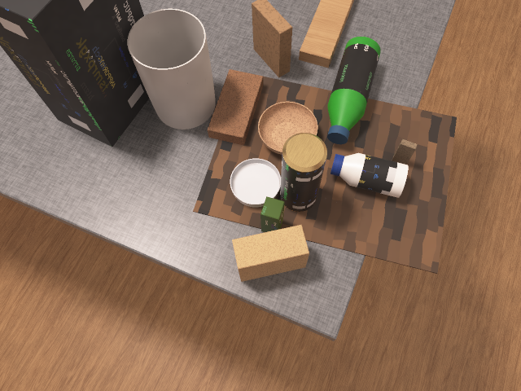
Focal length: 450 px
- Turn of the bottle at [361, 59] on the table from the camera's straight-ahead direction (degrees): 20°
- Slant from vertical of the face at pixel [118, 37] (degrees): 0°
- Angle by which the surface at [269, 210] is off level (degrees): 0°
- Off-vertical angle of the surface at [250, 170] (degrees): 90°
